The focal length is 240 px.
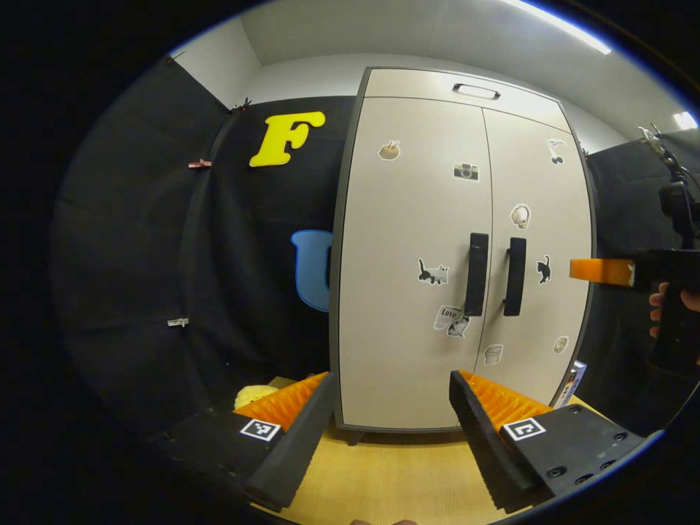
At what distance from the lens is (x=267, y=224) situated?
0.820 meters

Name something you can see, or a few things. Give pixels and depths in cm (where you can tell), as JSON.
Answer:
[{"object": "cabinet", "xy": [461, 255], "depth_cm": 35.9}, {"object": "white ceiling", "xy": [392, 29]}, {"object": "bright strip light", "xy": [561, 25]}, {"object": "pale grey wall", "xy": [305, 77]}, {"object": "light wooden floor", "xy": [392, 474]}]

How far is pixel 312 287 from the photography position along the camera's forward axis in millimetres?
810

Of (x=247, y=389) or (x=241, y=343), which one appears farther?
(x=241, y=343)

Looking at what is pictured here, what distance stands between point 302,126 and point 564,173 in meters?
0.939

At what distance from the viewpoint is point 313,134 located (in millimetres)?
815

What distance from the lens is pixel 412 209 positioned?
36.9cm

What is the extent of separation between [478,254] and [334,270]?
237 millimetres

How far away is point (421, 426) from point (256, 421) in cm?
50.0

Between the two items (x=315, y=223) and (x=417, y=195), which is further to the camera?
(x=315, y=223)

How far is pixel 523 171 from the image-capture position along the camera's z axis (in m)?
0.331

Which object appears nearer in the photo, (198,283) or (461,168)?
(461,168)

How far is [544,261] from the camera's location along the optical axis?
12.60 inches

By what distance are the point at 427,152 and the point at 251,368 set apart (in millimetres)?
1039

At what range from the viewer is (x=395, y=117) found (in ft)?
1.229

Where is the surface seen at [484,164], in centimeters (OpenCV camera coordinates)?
(24.4, -21.5, 35.0)

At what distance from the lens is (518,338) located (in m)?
0.334

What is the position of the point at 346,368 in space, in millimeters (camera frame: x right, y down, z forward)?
(-13, 226, 400)
